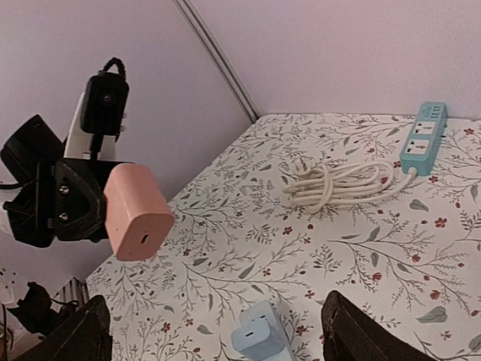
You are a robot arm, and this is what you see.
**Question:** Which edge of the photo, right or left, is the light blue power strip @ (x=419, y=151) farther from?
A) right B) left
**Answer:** B) left

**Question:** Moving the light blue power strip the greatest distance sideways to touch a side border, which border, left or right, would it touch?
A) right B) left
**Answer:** B) left

